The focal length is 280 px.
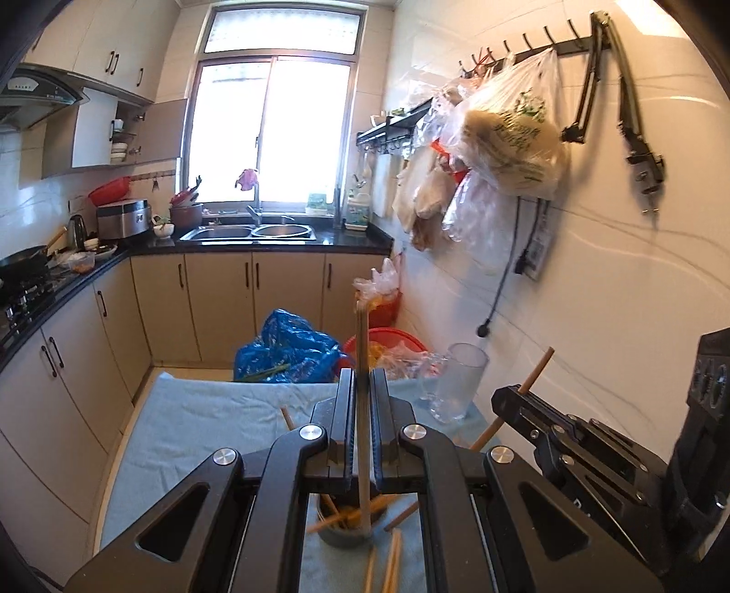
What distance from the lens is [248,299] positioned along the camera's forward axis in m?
1.361

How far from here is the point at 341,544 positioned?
0.850ft

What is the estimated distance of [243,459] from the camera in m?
0.066

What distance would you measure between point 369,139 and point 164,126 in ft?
4.538

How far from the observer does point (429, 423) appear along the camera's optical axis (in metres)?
0.506

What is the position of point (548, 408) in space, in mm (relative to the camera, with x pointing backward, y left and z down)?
(-127, -107, 60)

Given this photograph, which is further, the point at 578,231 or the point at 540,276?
the point at 540,276

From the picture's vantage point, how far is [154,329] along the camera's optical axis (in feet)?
4.240

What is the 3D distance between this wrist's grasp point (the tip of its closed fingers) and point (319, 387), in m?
0.466

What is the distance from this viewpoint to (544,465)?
8.7 centimetres

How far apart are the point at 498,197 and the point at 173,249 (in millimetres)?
1395

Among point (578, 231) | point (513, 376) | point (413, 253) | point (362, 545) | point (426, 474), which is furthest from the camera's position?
point (413, 253)

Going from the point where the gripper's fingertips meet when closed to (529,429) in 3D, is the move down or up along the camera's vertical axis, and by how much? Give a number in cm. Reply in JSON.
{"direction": "down", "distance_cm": 3.1}

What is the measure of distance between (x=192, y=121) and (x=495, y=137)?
192.6 cm

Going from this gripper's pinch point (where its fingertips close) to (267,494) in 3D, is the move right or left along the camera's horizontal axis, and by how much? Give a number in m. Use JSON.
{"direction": "left", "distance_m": 0.022}

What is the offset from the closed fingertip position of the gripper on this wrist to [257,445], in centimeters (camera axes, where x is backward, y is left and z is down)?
(-27.5, 17.6, 20.3)

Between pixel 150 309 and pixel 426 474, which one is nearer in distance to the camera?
pixel 426 474

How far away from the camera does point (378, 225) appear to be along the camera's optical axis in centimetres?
163.3

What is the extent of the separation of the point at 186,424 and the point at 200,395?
83mm

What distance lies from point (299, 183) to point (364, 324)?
187.4cm

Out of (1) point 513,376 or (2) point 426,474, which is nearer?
(2) point 426,474

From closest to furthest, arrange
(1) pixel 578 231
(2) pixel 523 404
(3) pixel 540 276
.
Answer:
(2) pixel 523 404 → (1) pixel 578 231 → (3) pixel 540 276

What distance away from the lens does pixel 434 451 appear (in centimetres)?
6.7

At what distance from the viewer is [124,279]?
41.39 inches

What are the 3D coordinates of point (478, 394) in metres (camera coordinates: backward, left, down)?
(-0.731, -0.333, 0.261)

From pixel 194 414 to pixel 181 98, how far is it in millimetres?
1939

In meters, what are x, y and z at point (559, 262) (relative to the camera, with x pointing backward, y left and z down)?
(-0.474, -0.407, -0.085)
